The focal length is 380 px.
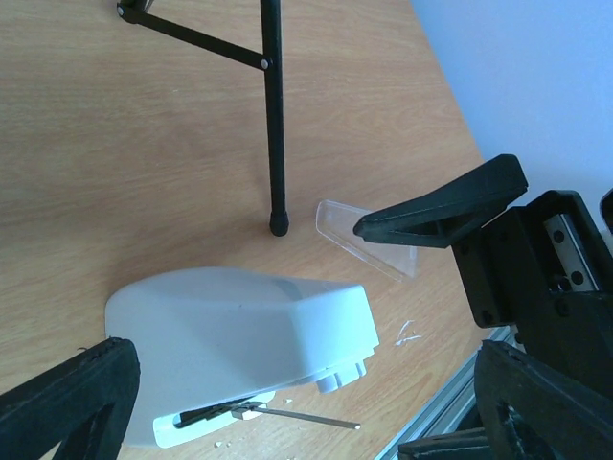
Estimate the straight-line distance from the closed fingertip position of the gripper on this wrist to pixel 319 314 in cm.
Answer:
3.5

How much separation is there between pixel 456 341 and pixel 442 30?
56.5cm

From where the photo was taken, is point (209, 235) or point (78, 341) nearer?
point (78, 341)

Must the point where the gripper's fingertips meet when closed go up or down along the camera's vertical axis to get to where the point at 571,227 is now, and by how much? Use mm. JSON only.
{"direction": "up", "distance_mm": 34}

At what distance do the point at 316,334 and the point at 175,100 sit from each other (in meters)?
0.297

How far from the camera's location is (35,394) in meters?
0.063

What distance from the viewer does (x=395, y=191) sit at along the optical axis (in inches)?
19.59

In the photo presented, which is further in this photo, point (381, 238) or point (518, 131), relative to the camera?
point (518, 131)

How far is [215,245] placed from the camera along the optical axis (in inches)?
12.96

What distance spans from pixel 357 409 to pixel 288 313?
28.6 centimetres

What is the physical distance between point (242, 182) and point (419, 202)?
22.7 centimetres

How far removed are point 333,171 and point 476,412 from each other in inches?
13.50

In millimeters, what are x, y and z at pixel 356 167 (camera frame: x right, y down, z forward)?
(66, -74, 466)

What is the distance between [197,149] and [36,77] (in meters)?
0.131

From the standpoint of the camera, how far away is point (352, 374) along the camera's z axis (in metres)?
0.133

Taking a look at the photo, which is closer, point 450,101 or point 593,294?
point 593,294

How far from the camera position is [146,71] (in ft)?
1.112

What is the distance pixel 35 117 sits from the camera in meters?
0.276

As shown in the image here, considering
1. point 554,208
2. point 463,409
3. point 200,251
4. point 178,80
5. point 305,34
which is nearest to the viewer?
point 554,208

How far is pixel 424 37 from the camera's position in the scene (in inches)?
26.87

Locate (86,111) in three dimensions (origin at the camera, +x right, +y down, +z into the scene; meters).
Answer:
(-0.174, -0.093, 0.299)

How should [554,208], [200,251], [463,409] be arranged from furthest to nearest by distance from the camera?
[463,409]
[200,251]
[554,208]

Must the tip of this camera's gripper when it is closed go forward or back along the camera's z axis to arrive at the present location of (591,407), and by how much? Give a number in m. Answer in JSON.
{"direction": "back", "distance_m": 0.036}

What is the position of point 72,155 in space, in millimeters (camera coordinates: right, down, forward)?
(-176, -54, 283)

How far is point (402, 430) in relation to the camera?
1.273 feet

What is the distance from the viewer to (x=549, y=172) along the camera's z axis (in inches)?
25.05

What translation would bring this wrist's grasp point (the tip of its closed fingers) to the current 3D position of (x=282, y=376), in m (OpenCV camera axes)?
(-0.008, 0.017, 0.032)
